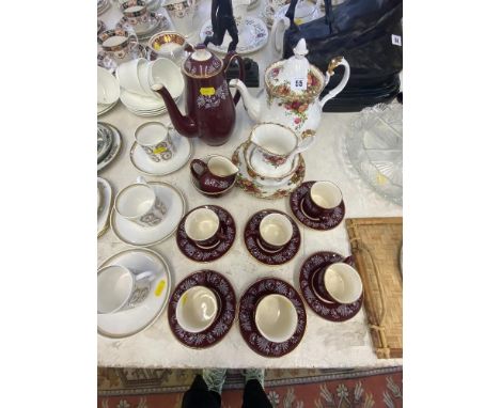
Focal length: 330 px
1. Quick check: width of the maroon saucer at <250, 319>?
13.0 centimeters.
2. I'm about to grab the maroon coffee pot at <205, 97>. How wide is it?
17.7 centimeters.
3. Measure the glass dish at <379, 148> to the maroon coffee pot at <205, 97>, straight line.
39.8 centimeters.
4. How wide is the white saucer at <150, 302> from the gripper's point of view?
15.6 centimeters.
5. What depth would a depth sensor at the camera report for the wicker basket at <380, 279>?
58.9 centimeters.
